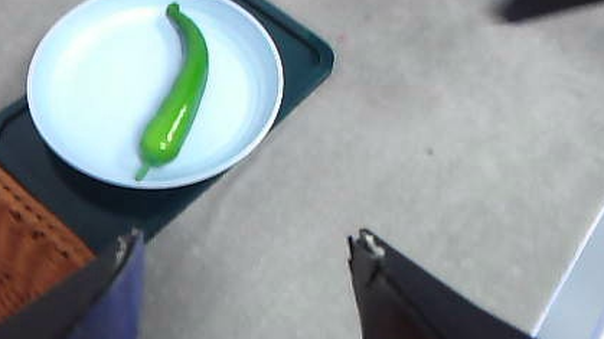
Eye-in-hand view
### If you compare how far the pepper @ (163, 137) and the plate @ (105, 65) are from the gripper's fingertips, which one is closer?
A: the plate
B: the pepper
B

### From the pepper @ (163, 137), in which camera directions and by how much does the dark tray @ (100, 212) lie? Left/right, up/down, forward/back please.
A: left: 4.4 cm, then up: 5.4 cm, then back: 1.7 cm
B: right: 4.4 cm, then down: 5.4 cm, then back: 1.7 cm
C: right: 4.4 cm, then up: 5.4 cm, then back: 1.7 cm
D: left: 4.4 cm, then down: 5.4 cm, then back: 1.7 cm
D

